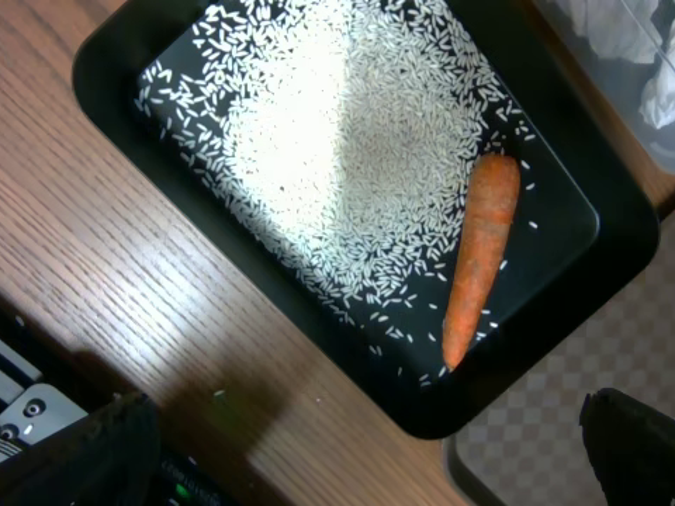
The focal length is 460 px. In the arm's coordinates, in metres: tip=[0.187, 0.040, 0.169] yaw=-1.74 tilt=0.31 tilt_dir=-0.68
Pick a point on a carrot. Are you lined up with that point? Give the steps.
Carrot: at (494, 190)
Spot straight below the gripper: (318, 255)
Offset right in the picture ≈ 0.095 m
Offset up in the picture ≈ 0.040 m
Picture right, in the arm's axes = (cos(yaw), sin(yaw)) = (cos(-1.74), sin(-1.74)) = (-0.168, -0.986)
Picture up, in the arm's axes = (-sin(yaw), cos(yaw)) = (0.986, -0.168)
Move = offset right * picture right + offset up * picture up = 0.095 * (-0.168, -0.986) + 0.040 * (0.986, -0.168) = (0.023, -0.100) m
New position = tip + move = (0.187, 0.040) + (0.023, -0.100) = (0.210, -0.060) m
Distance to move = sqrt(0.023^2 + (-0.100)^2) = 0.103 m
Lined up (within 0.02 m)? 0.103 >= 0.02, so no
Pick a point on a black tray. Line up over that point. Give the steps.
Black tray: at (587, 250)
Spot straight below the gripper: (318, 255)
Offset right in the picture ≈ 0.171 m
Offset up in the picture ≈ 0.001 m
Picture right, in the arm's axes = (cos(yaw), sin(yaw)) = (cos(-1.74), sin(-1.74)) = (-0.168, -0.986)
Picture up, in the arm's axes = (-sin(yaw), cos(yaw)) = (0.986, -0.168)
Move = offset right * picture right + offset up * picture up = 0.171 * (-0.168, -0.986) + 0.001 * (0.986, -0.168) = (-0.028, -0.169) m
New position = tip + move = (0.187, 0.040) + (-0.028, -0.169) = (0.159, -0.129) m
Distance to move = sqrt((-0.028)^2 + (-0.169)^2) = 0.171 m
Lined up already (within 0.02 m)? 0.171 >= 0.02, so no
